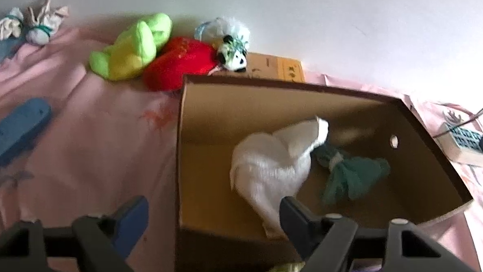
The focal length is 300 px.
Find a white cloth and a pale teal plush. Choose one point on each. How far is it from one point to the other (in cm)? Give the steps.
White cloth: at (270, 166), depth ~ 32.3 cm
Pale teal plush: at (354, 176), depth ~ 34.8 cm
Gap in the image plane ~ 11.5 cm
Depth gap = 34.8 - 32.3 = 2.5 cm
Total distance = sqrt(gap in the image plane**2 + depth gap**2) = sqrt(11.5**2 + 2.5**2) = 11.8 cm
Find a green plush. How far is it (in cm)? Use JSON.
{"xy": [135, 49], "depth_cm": 48.6}
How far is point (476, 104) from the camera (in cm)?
63.2
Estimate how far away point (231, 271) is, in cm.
23.3
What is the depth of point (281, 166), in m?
0.322
